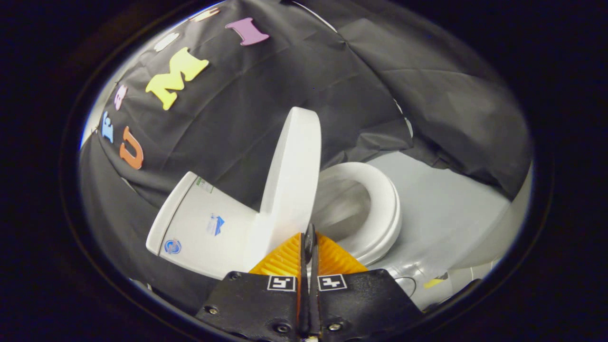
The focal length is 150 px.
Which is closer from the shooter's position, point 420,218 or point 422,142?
point 420,218

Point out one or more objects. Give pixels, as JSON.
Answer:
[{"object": "seat", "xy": [380, 209]}, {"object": "toilet lid", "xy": [292, 175]}]

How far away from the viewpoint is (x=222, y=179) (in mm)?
959

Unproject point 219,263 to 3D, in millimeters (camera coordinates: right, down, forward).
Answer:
(-245, 286, 293)

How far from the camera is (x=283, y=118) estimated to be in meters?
0.807

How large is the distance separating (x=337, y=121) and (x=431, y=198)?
72.0 cm

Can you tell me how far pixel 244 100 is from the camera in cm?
67.8

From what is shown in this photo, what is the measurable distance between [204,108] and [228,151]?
353mm

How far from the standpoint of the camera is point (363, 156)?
997mm

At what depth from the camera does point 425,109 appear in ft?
1.532

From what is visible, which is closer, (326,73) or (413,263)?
(413,263)

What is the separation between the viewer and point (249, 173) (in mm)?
995

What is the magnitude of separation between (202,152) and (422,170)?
131.4 centimetres

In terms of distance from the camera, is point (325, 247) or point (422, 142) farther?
point (422, 142)

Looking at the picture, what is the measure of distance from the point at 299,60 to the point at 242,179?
94.7cm

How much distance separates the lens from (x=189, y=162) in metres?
0.788

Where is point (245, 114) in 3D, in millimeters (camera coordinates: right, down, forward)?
(-343, -374, 730)

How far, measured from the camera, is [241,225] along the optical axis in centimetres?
47.6
